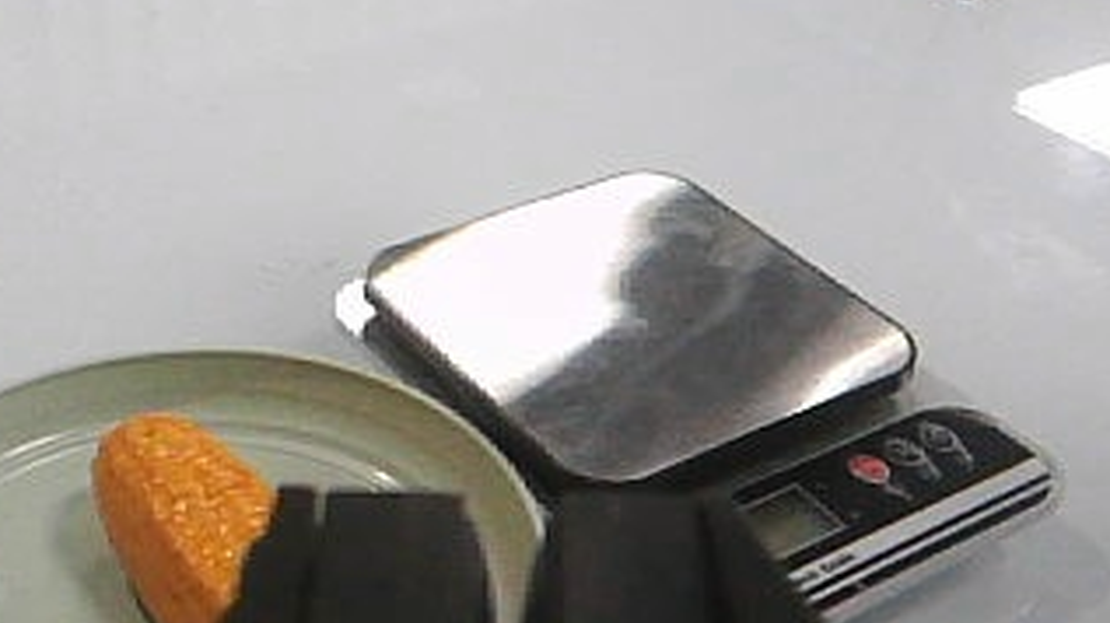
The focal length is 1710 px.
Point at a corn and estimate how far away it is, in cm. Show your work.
Position in the image: (183, 509)
Edge pixels: (128, 569), (237, 460)
Span in the image = sqrt((237 - 128)**2 + (569 - 460)**2) = 154 px
Physical span ~ 3.9 cm
Distance = focal length * physical span / span in the image = 1710 * 3.9 / 154 = 43.3 cm
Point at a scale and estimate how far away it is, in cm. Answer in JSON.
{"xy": [628, 334], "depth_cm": 53.6}
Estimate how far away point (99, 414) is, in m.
0.52
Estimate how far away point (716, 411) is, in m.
0.50
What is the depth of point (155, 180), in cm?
68.4
